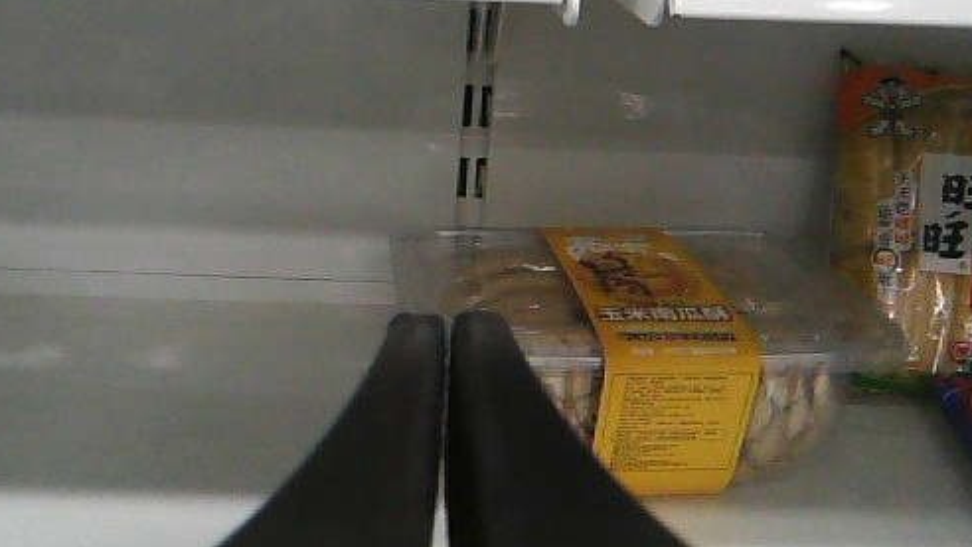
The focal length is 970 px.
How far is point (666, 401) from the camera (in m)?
0.444
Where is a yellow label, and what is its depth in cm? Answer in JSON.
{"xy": [680, 350], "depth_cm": 44.0}
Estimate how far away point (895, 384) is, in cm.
57.9
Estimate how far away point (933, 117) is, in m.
0.581
